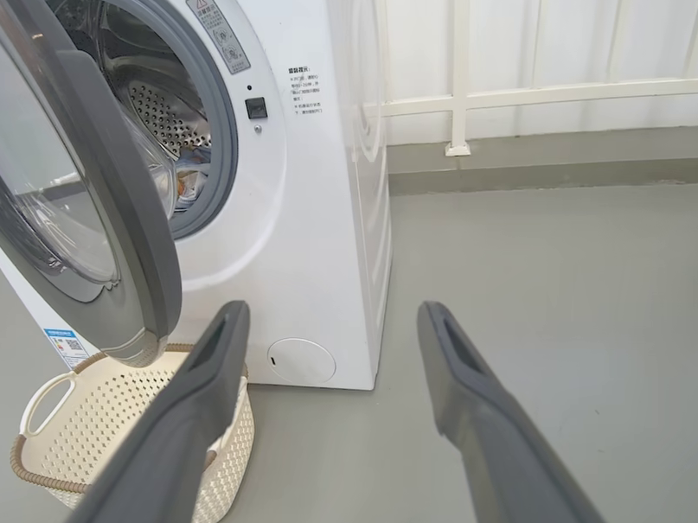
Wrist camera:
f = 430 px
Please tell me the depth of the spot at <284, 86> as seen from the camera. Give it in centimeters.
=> Approx. 40 cm
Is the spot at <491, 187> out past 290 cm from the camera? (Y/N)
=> N
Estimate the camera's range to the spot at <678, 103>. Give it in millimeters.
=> Approx. 1174 mm
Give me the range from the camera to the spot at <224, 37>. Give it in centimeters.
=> Approx. 39 cm
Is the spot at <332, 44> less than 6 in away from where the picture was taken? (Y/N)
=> N
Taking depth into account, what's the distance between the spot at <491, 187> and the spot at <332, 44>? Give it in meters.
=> Approx. 0.91 m
